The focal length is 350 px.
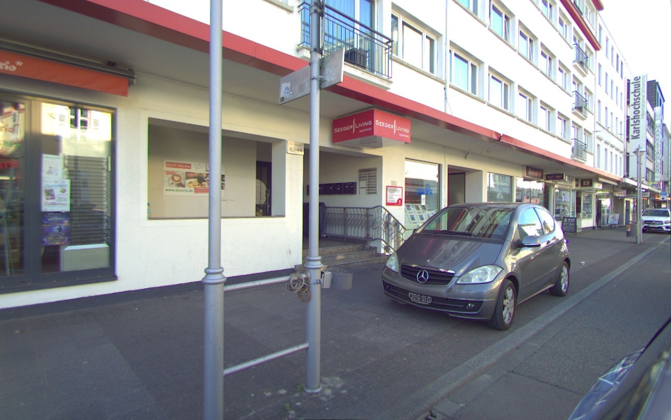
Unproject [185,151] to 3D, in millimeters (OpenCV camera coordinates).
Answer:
(-3210, -1150, 7667)

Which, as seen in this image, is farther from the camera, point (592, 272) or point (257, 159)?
point (257, 159)

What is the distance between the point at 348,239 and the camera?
9.57 m

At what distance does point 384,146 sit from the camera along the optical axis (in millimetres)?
9004

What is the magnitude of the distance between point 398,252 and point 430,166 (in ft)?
22.4

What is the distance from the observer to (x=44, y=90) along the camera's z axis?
4.45m

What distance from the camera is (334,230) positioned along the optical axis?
410 inches

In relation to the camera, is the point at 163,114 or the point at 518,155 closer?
the point at 163,114

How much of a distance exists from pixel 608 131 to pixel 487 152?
2303 centimetres

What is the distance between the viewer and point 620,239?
16.4 metres

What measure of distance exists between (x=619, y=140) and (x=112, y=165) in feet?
128

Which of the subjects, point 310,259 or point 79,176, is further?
point 310,259

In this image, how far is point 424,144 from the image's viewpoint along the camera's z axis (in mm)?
10284

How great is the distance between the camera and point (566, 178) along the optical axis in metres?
18.3

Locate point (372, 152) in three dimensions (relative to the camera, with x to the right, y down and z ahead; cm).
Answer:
(104, -130, 871)

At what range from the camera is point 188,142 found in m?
7.68

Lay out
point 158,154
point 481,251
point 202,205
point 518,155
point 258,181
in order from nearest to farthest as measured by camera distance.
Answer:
point 481,251
point 158,154
point 202,205
point 258,181
point 518,155

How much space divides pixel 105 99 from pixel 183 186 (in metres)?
2.88

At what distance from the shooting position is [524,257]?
4609 mm

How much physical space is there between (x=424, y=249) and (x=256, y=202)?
17.1ft

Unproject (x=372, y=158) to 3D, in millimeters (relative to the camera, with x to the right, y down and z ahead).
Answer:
(1119, -1235, 9285)

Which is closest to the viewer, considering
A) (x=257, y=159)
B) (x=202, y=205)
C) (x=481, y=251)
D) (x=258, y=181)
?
(x=481, y=251)

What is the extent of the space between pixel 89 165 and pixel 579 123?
2689 centimetres
